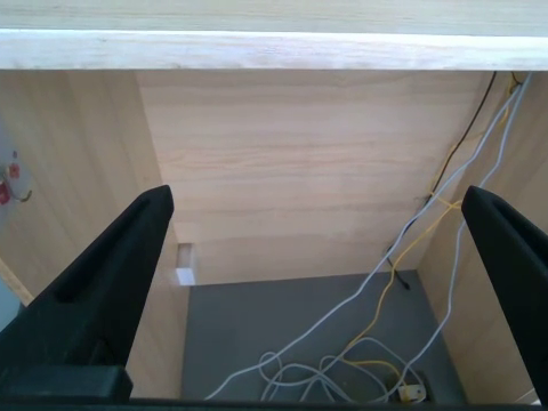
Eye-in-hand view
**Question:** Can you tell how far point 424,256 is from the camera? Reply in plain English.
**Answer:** The photo places point 424,256 at a depth of 110.7 centimetres.

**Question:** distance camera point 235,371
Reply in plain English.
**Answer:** As far as I can tell, point 235,371 is 97.4 centimetres from the camera.

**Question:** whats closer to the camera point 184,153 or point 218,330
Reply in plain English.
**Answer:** Between point 184,153 and point 218,330, the one that comes first in depth is point 184,153.

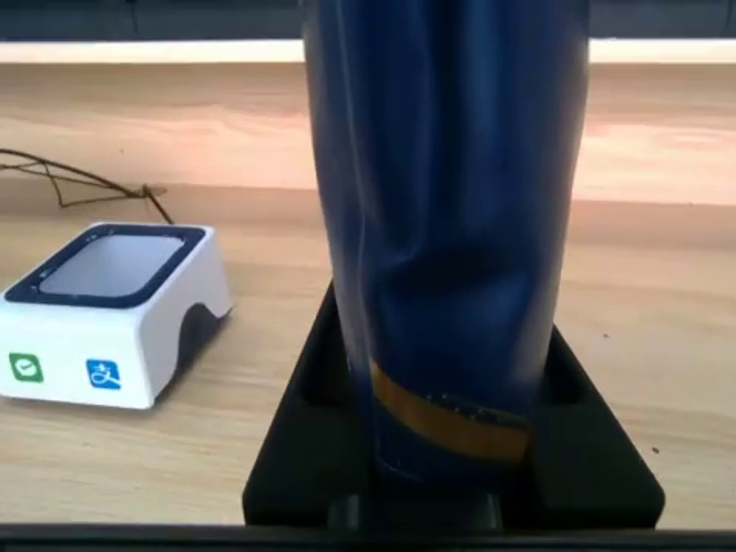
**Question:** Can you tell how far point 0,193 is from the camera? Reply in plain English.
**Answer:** The photo places point 0,193 at a depth of 64.7 centimetres.

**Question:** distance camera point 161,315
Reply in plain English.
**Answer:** As far as I can tell, point 161,315 is 28.0 centimetres from the camera.

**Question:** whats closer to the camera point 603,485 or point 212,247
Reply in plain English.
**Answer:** Between point 603,485 and point 212,247, the one that comes first in depth is point 603,485.

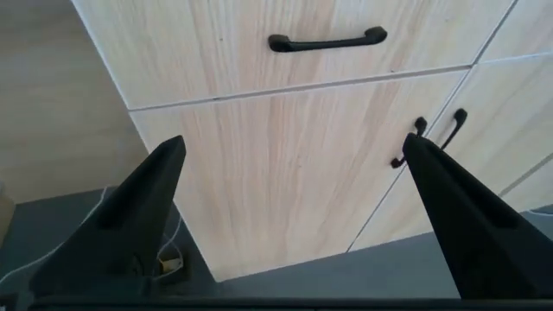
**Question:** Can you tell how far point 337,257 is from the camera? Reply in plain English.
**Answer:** The photo places point 337,257 at a depth of 96.6 centimetres.

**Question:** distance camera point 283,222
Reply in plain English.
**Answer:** As far as I can tell, point 283,222 is 69.4 centimetres from the camera.

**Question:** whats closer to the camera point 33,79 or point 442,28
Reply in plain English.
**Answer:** Between point 33,79 and point 442,28, the one that comes first in depth is point 442,28.

